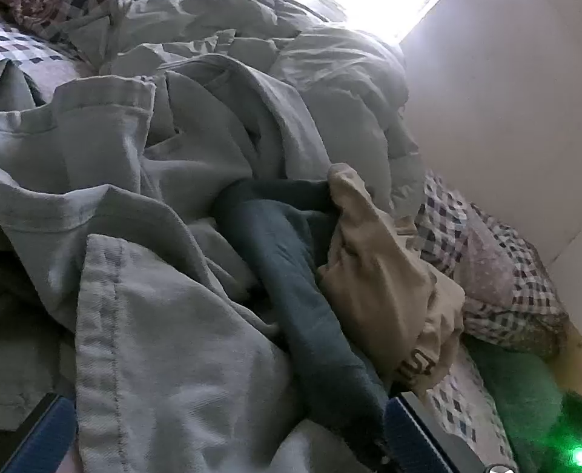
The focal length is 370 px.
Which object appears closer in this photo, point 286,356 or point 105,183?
point 105,183

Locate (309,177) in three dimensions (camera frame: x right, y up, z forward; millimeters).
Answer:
(19, 56, 354)

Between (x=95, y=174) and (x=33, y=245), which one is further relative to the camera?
(x=95, y=174)

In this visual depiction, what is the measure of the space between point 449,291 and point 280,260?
0.212 metres

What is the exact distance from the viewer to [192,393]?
166mm

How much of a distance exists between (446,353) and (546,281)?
0.989 m

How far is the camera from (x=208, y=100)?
0.333 metres

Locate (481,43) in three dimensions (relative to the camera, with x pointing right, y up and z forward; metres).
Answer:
(0.720, 0.718, 1.103)

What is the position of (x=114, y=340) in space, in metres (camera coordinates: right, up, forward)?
(-0.084, -0.049, 0.158)

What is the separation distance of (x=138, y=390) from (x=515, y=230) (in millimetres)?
1464

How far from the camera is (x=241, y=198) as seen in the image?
308 mm

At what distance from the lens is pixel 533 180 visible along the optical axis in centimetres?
129.2

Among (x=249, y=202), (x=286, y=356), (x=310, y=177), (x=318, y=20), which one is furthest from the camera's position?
(x=318, y=20)

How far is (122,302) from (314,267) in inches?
6.32

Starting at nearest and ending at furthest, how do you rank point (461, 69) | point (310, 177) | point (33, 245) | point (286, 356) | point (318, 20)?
point (33, 245)
point (286, 356)
point (310, 177)
point (318, 20)
point (461, 69)

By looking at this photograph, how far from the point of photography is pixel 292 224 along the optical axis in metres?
0.312

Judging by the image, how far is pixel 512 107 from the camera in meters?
1.187

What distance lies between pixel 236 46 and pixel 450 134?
953 mm

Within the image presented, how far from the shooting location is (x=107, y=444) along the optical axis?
127 mm

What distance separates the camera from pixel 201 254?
0.230 m

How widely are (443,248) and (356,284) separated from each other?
63.9 centimetres

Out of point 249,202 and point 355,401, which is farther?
point 249,202

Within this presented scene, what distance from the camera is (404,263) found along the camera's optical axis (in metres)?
0.304
